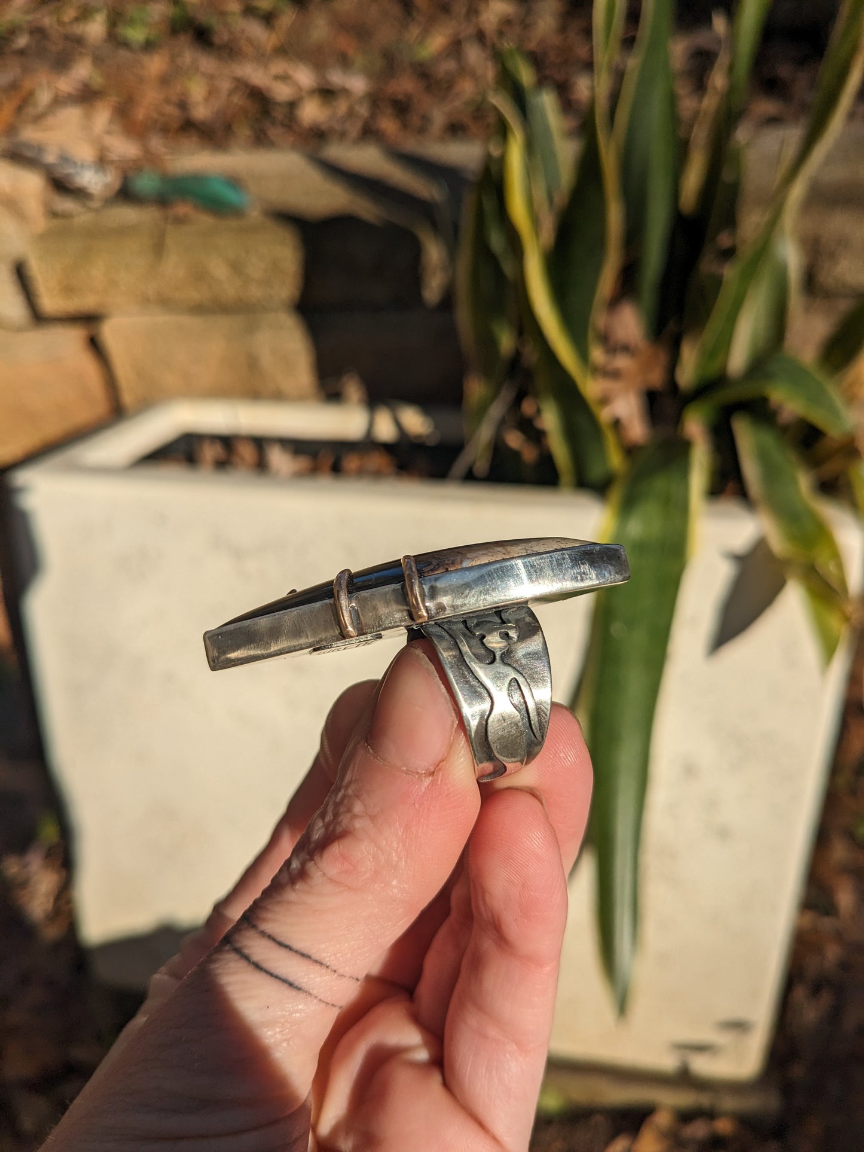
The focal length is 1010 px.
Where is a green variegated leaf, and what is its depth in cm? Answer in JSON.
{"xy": [632, 680], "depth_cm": 65.4}
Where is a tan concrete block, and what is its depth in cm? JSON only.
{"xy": [164, 264], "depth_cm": 91.8}
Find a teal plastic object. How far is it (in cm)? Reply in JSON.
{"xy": [189, 191], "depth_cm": 93.4}
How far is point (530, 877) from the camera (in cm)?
47.6
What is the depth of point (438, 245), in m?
0.88
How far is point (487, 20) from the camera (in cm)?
100.9
